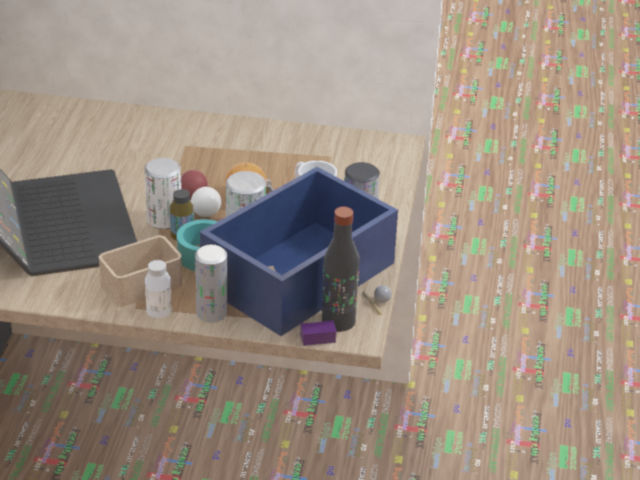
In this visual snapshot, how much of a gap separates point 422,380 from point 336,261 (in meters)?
1.085

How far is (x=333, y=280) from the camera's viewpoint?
8.322 ft

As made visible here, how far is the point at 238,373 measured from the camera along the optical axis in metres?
3.538

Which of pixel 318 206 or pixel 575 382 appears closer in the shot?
pixel 318 206

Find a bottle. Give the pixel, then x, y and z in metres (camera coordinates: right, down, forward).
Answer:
(158, 290), at (-0.277, 0.087, 2.577)

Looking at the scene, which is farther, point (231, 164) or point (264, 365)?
point (264, 365)

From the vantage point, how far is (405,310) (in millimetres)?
3404

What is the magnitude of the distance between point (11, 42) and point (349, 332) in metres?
1.067

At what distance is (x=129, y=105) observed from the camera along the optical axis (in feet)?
10.481

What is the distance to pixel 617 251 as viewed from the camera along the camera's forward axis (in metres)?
3.985

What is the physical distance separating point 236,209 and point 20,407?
945 millimetres

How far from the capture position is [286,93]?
3.126 metres

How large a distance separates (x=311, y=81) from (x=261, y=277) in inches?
26.80

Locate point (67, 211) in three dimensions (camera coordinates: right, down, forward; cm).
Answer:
(-47.8, -5.4, 284.5)

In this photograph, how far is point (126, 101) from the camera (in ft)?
10.498

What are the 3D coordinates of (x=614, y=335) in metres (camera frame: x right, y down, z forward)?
(0.725, 0.235, 3.697)

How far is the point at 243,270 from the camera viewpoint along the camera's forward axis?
2576mm
